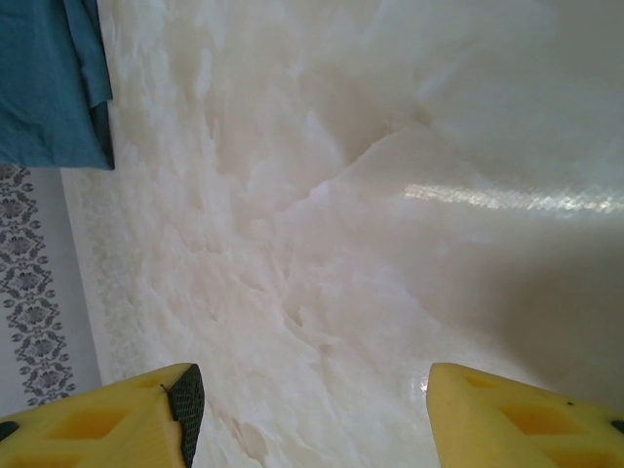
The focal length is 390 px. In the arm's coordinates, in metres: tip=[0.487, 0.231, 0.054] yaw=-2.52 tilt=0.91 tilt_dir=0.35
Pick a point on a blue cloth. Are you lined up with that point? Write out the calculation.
Blue cloth: pixel (72, 107)
Spot straight below the gripper: (412, 334)
Gap right in the image: about -0.315 m
Gap up in the image: about 0.087 m
Image right, in the arm's axes = (cos(yaw), sin(yaw)) = (cos(-2.52), sin(-2.52)) = (-0.813, -0.582)
Image up, in the arm's axes = (-sin(yaw), cos(yaw)) = (0.582, -0.813)
Move = gap right * image right + gap up * image up = -0.315 * (-0.813, -0.582) + 0.087 * (0.582, -0.813) = (0.307, 0.113) m
Goal = tip + move = (0.487, 0.231) + (0.307, 0.113) = (0.794, 0.344) m
Length of the move = sqrt(0.307^2 + 0.113^2) = 0.327 m
Lined up (within 0.02 m)? 0.327 >= 0.02, so no
